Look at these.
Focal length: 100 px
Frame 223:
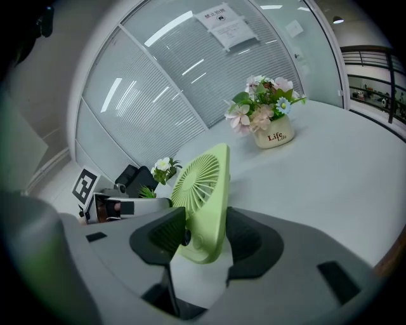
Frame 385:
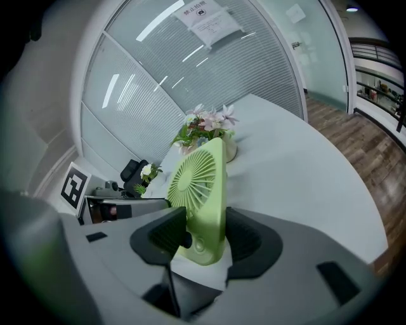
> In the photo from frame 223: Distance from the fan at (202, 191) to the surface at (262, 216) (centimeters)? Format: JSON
{"value_cm": 7}
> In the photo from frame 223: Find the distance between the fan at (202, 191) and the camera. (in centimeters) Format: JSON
{"value_cm": 12}
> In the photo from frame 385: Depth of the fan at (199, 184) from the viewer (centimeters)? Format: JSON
{"value_cm": 12}
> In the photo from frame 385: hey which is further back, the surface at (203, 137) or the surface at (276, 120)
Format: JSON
{"value": "surface at (276, 120)"}
